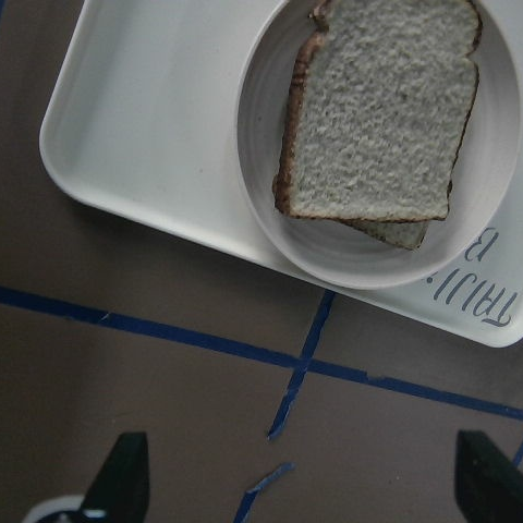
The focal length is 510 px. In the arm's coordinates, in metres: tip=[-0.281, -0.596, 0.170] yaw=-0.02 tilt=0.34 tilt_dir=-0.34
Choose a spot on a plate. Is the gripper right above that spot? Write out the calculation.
Plate: pixel (338, 255)
Spot straight below the gripper: (193, 300)
Error right in the image ~ 0.099 m
Error up in the image ~ 0.023 m
Image right, in the arm's axes = (cos(yaw), sin(yaw)) = (cos(-0.02), sin(-0.02)) = (1.000, -0.020)
Image up, in the arm's axes = (-sin(yaw), cos(yaw)) = (0.020, 1.000)
Move = error right * image right + error up * image up = 0.099 * (1.000, -0.020) + 0.023 * (0.020, 1.000) = (0.099, 0.021) m
Goal = tip + move = (-0.281, -0.596) + (0.099, 0.021) = (-0.182, -0.575) m
Length of the move = sqrt(0.099**2 + 0.021**2) = 0.101 m
Lined up (within 0.02 m)? 0.101 >= 0.02, so no
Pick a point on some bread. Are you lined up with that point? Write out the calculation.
Bread: pixel (384, 81)
Spot straight below the gripper: (193, 300)
Error right in the image ~ 0.100 m
Error up in the image ~ 0.127 m
Image right, in the arm's axes = (cos(yaw), sin(yaw)) = (cos(-0.02), sin(-0.02)) = (1.000, -0.020)
Image up, in the arm's axes = (-sin(yaw), cos(yaw)) = (0.020, 1.000)
Move = error right * image right + error up * image up = 0.100 * (1.000, -0.020) + 0.127 * (0.020, 1.000) = (0.103, 0.125) m
Goal = tip + move = (-0.281, -0.596) + (0.103, 0.125) = (-0.178, -0.471) m
Length of the move = sqrt(0.103**2 + 0.125**2) = 0.162 m
Lined up (within 0.02 m)? 0.162 >= 0.02, so no
